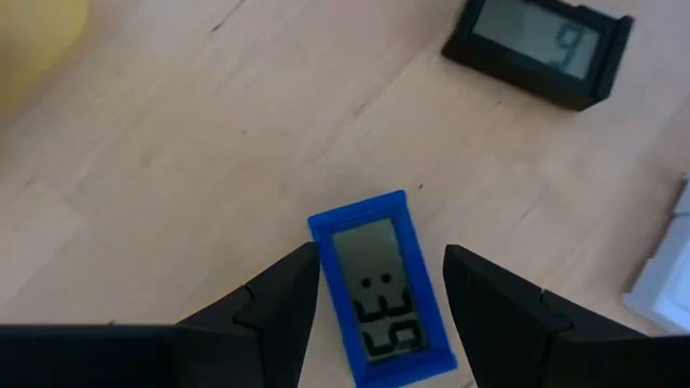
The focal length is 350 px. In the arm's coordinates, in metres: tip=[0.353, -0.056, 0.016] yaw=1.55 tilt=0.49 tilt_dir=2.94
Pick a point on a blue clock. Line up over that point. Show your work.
Blue clock: at (380, 288)
Going straight down, the gripper lands at: (375, 257)
Gap right in the picture ~ 0.001 m
Gap up in the picture ~ -0.010 m
Picture right, in the arm's axes = (cos(yaw), sin(yaw)) = (cos(1.55), sin(1.55)) = (0.021, 1.000)
Picture up, in the arm's axes = (-sin(yaw), cos(yaw)) = (-1.000, 0.021)
Move = gap right * picture right + gap up * picture up = 0.001 * (0.021, 1.000) + (-0.010) * (-1.000, 0.021) = (0.010, 0.001) m
Target = tip + move = (0.353, -0.056) + (0.010, 0.001) = (0.363, -0.055) m
Length of the move = sqrt(0.010**2 + 0.001**2) = 0.010 m
Lined up to begin with (within 0.02 m)? 0.010 < 0.02, so yes
